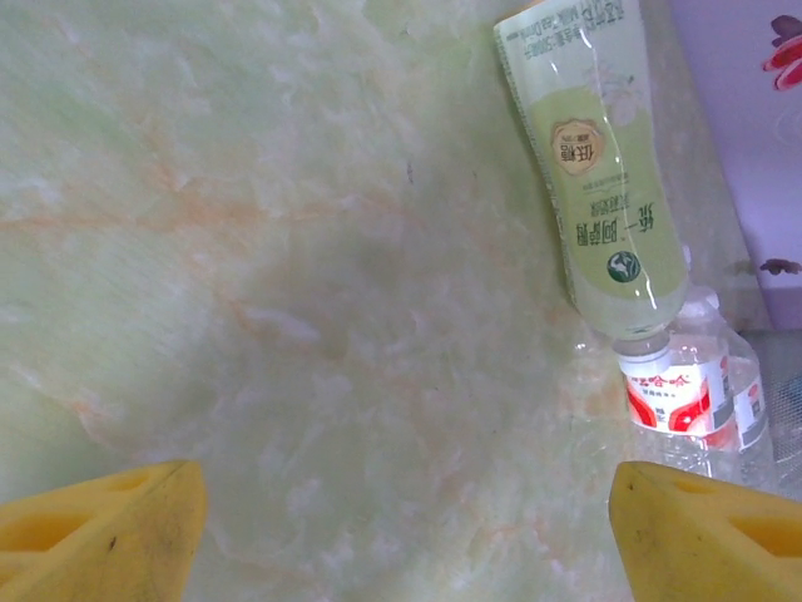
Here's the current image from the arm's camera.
how far up or down should you move the gripper, in its own frame, to line up on the green-labelled bottle at (595, 188)? Measure in cm.
=> up: 0.3 centimeters
is the green-labelled bottle at (595, 188) on the gripper's right side
(yes/no)
=> yes
Quick one: depth of the green-labelled bottle at (595, 188)? Measure in cm.
=> 23.9 centimeters
